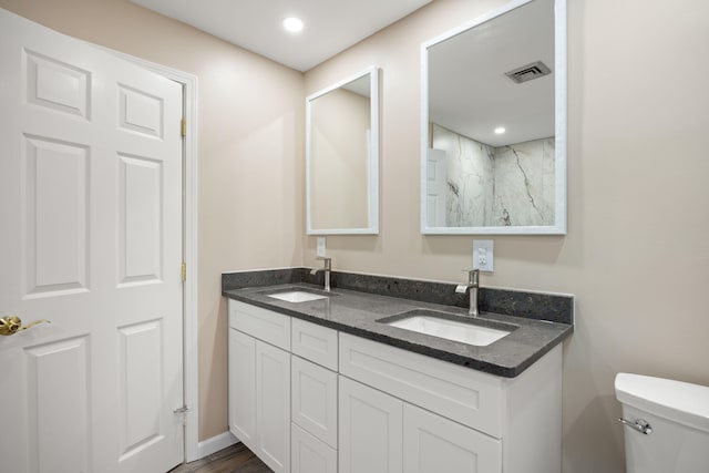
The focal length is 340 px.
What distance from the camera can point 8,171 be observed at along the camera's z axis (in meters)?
1.29

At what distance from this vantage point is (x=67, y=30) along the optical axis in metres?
1.53

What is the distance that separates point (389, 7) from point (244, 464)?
2.56m

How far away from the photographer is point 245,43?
2.11m

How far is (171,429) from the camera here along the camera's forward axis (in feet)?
5.93

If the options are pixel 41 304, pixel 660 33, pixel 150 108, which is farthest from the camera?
pixel 150 108

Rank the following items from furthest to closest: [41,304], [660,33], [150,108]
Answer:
[150,108], [41,304], [660,33]

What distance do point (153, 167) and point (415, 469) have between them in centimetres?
176

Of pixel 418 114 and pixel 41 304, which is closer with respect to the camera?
pixel 41 304

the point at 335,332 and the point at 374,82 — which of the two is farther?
the point at 374,82

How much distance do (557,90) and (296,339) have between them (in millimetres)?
1496

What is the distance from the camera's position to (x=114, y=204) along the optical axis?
1586mm

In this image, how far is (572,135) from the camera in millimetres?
1322

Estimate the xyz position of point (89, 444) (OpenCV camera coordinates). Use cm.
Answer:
(-116, 91, 150)

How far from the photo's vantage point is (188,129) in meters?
1.90

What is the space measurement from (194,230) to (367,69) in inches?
53.3

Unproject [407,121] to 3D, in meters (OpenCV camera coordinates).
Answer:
(0.28, -0.62, 1.84)

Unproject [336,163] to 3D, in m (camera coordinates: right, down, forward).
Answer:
(-0.12, -0.48, 2.24)

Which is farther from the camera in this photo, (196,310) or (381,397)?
(196,310)

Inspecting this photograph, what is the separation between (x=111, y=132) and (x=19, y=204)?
0.47 metres

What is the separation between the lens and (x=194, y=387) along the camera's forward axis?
1.92m

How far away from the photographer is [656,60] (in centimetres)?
116

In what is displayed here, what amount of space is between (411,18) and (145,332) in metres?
2.11
